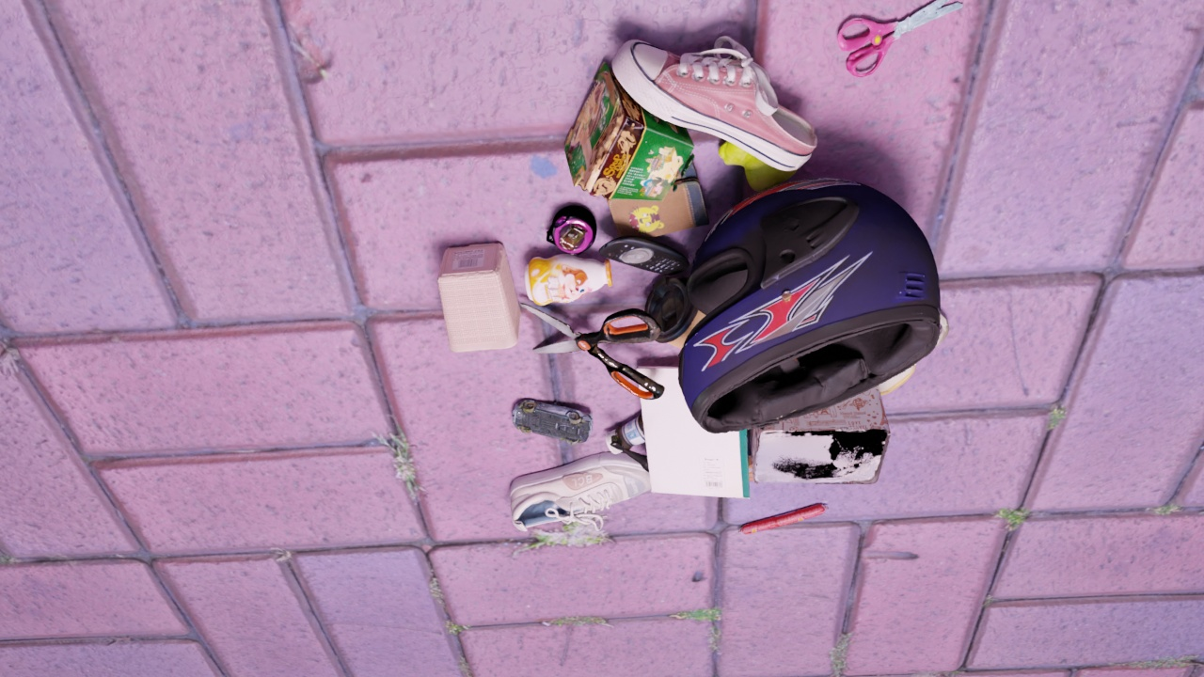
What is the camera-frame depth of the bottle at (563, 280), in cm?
109.7
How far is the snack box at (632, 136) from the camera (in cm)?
96.3
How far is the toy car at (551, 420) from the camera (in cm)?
128.0
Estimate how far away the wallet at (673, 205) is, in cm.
104.9
